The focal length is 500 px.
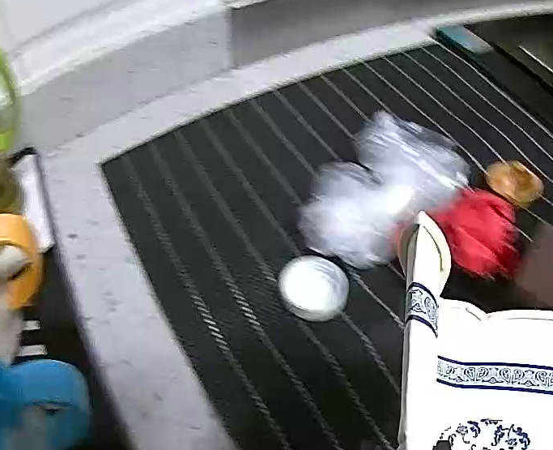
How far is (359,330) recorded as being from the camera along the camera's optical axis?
0.248 meters

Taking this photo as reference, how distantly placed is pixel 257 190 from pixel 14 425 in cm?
19.9

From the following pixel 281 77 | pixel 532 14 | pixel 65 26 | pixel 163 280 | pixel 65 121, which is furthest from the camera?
pixel 532 14

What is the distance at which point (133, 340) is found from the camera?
0.844ft

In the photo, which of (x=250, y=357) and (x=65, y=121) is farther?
(x=65, y=121)

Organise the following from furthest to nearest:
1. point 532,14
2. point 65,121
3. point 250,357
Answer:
point 532,14 > point 65,121 > point 250,357

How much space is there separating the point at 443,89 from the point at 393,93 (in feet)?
0.139

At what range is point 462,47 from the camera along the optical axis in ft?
1.334

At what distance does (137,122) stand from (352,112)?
0.530ft

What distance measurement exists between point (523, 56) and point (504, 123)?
0.324 ft

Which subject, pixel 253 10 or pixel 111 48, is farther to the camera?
pixel 253 10

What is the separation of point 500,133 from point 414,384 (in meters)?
0.297

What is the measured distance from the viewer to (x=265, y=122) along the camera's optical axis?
35.6cm

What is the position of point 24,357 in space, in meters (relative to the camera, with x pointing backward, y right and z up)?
(-0.255, -0.149, -0.065)

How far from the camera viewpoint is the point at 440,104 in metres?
0.363

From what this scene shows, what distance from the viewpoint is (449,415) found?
0.419 feet

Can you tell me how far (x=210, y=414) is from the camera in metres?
0.228

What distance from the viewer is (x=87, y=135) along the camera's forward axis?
1.209ft

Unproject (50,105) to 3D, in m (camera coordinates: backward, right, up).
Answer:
(-0.339, -0.171, 0.094)

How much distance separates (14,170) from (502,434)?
36.0 cm

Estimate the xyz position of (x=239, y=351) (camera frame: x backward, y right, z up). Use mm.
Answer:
(-247, -20, -63)

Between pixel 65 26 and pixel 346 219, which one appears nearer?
pixel 346 219

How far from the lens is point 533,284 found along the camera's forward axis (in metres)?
0.225
